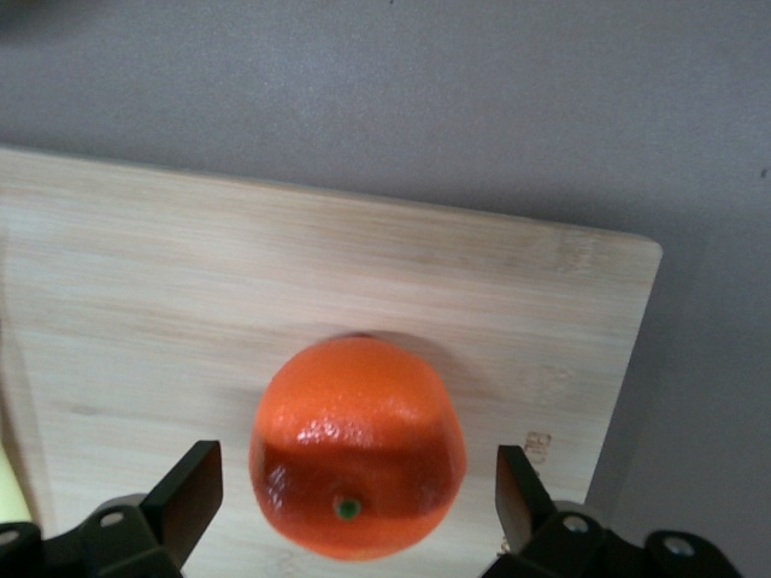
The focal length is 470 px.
The vertical component of the small round bright orange fruit @ <357, 452>'s offset from the gripper axis, in the wrist image, is 1.6cm up.
The cutting board @ <162, 289> appears at a camera distance of 18.5cm.
The horizontal and vertical correction to target the cutting board @ <162, 289> is 8.0cm to the left and 6.2cm up.
